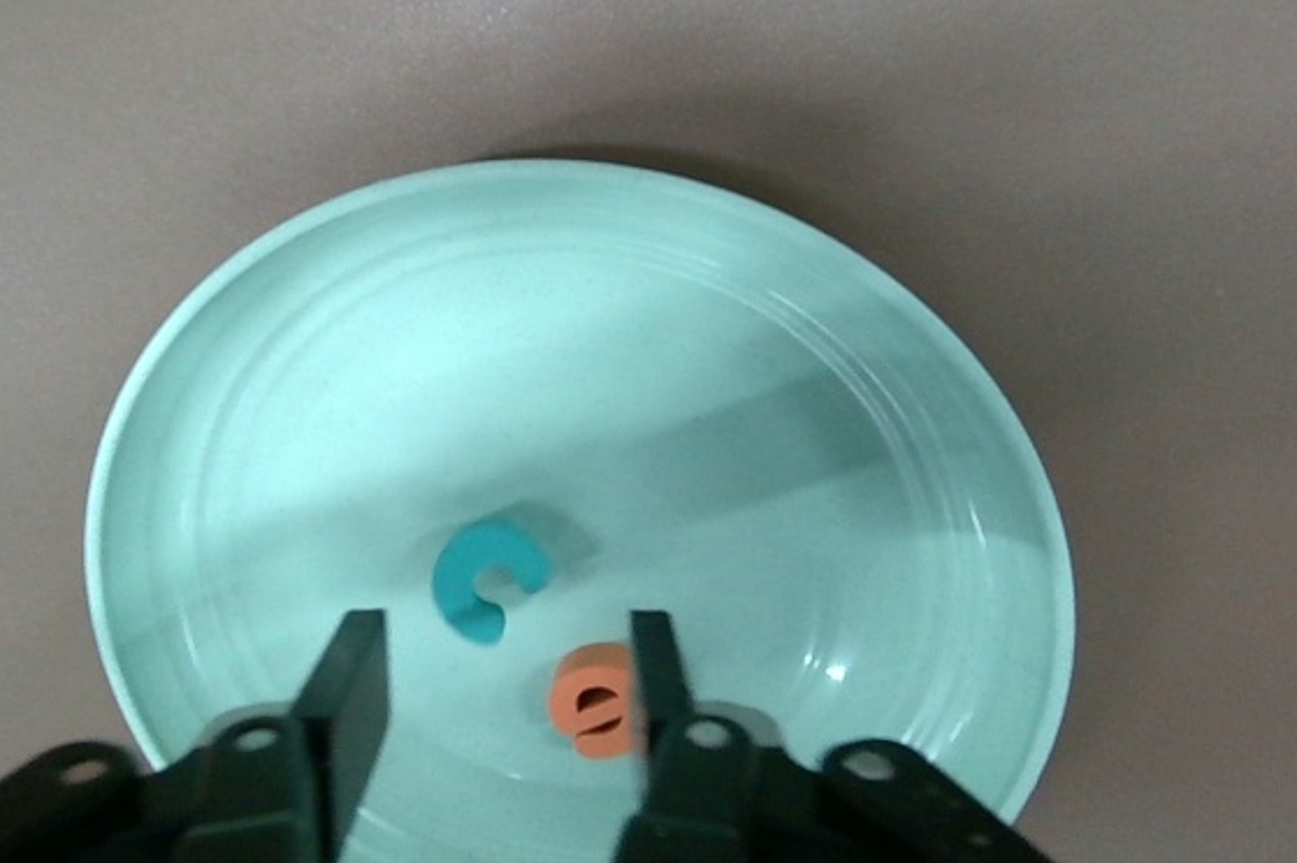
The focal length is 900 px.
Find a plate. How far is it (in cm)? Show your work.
Position in the image: (618, 360)
Edge pixels: (86, 561), (1036, 459)
Span in pixels = sqrt((1036 - 86)^2 + (561 - 459)^2) = 955 px
Physical span: about 18.4 cm
Depth = focal length * physical span / span in pixels = 900 * 18.4 / 955 = 17.3 cm
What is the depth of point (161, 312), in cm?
19.3
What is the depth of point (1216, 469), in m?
0.18
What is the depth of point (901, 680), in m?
0.19
